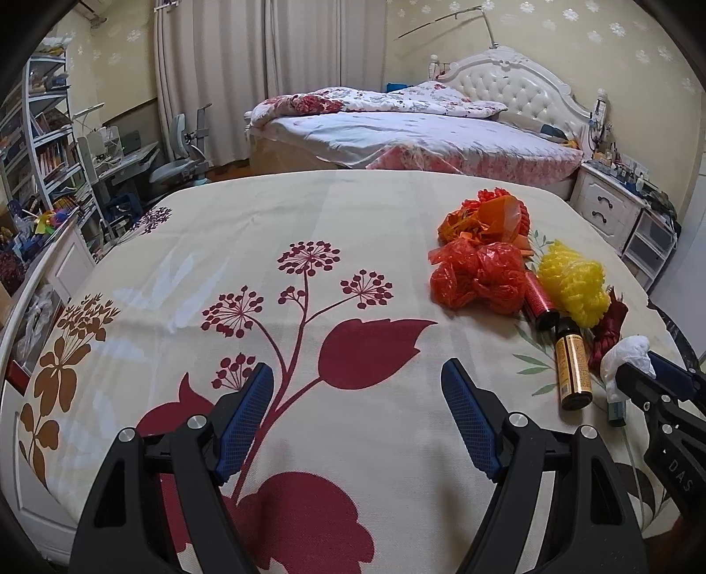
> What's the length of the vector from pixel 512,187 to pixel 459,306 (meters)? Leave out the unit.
0.345
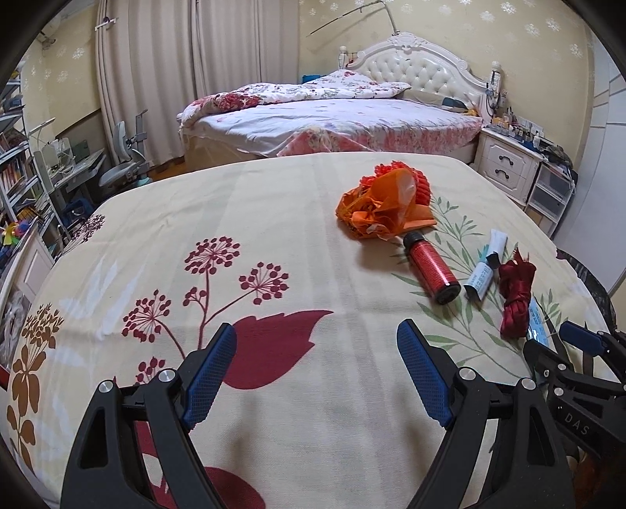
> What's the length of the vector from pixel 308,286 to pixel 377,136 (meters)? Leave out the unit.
0.715
